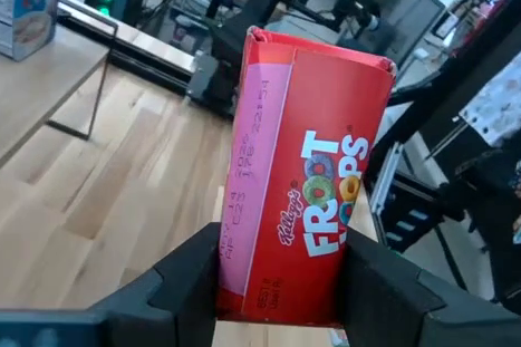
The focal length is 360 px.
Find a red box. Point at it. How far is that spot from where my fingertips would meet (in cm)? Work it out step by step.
Where the fingertips would meet: at (280, 240), depth ≈ 11.0 cm
Red box: at (315, 86), depth ≈ 8.2 cm
Forward = object depth - fingertip depth = 8.2 - 11.0 = -2.8 cm
Right of the fingertips ≈ 0.5 cm
Down from the fingertips ≈ -4.0 cm
Total distance = sqrt(forward^2 + right^2 + down^2) = sqrt((-2.8)^2 + 0.5^2 + (-4.0)^2) = 4.9 cm
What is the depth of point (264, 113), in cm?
8.3
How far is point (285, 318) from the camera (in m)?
0.084
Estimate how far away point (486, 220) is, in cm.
266.4
